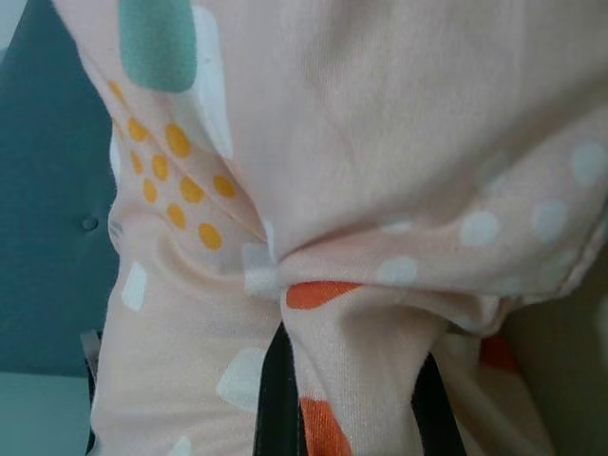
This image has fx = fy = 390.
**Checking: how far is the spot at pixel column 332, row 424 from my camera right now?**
about 0.060 m

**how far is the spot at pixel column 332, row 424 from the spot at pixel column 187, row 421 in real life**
about 0.069 m

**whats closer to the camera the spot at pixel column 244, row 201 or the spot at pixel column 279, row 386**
the spot at pixel column 279, row 386

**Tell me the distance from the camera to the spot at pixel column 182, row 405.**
about 0.112 m

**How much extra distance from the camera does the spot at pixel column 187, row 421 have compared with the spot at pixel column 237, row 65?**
about 0.045 m

